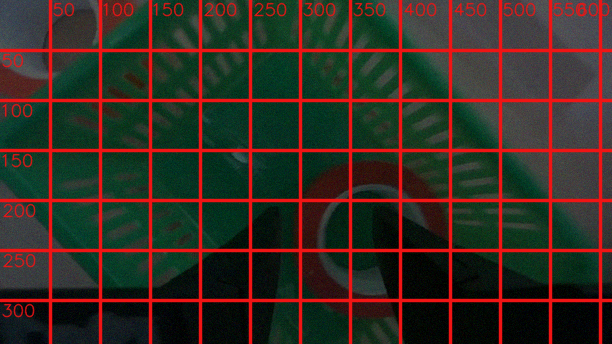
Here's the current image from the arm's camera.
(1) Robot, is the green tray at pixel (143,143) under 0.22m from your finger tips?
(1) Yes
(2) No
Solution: 1
